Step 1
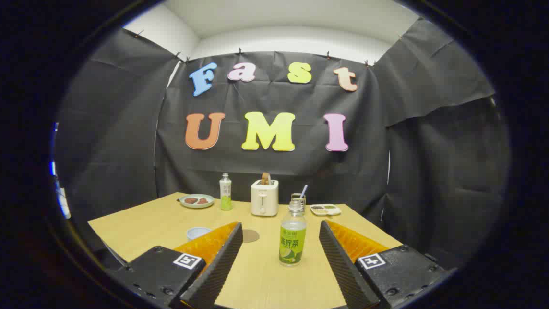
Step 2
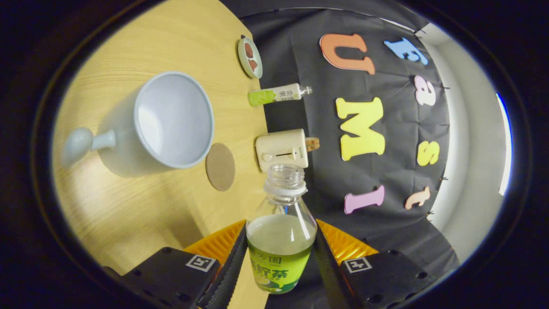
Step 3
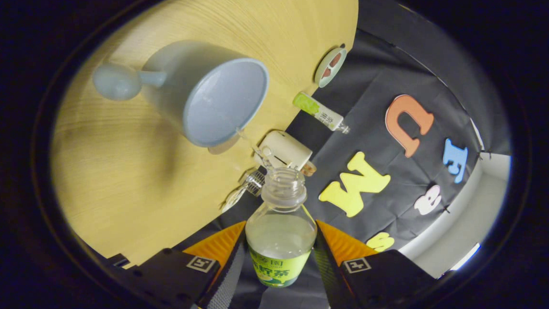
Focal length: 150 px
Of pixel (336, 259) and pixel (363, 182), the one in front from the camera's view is pixel (336, 259).
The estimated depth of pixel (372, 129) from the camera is 24 inches.
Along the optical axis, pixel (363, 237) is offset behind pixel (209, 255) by 26 inches.
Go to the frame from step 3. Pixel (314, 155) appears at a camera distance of 28 inches.
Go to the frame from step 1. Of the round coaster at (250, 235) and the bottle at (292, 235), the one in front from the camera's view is the bottle.
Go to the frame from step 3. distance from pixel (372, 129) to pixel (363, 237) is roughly 30 inches
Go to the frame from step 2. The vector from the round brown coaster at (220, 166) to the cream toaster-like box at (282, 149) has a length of 9 inches.
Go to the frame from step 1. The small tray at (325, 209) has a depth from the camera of 28 inches.
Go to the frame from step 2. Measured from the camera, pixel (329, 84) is 24 inches away.
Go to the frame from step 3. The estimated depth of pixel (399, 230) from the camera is 26 inches.
